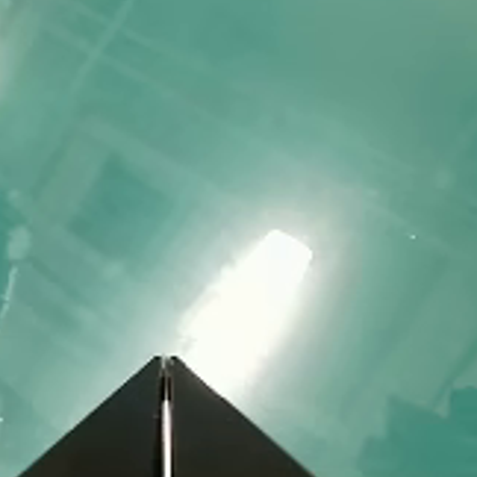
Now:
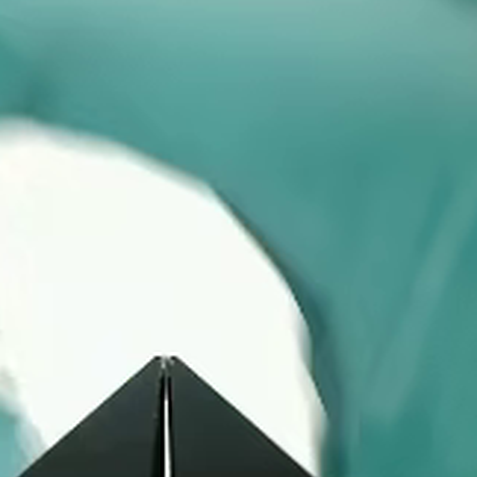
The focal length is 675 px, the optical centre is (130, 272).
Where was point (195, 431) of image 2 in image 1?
on the gripper
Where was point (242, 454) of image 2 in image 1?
on the gripper
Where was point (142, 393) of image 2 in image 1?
on the gripper
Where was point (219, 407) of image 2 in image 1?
on the gripper
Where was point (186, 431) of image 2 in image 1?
on the gripper
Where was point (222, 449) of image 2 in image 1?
on the gripper
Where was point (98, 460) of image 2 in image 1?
on the gripper
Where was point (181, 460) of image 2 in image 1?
on the gripper
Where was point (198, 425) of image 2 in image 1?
on the gripper
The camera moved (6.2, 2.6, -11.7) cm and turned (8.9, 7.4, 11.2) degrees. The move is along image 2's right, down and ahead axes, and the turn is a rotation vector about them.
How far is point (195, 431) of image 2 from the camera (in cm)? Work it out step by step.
In image 1: it moves with the camera, so can't triangulate
Depth by eye ≈ 12.2 cm
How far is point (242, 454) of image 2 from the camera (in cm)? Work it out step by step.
In image 1: it moves with the camera, so can't triangulate
Depth by eye ≈ 11.1 cm
